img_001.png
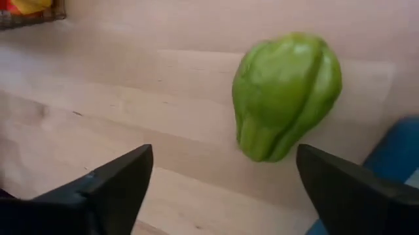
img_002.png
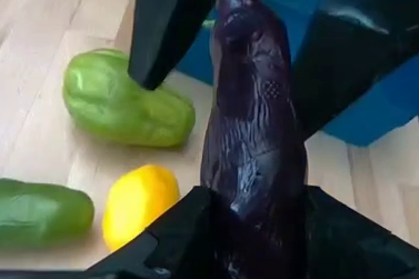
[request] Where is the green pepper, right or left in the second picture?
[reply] left
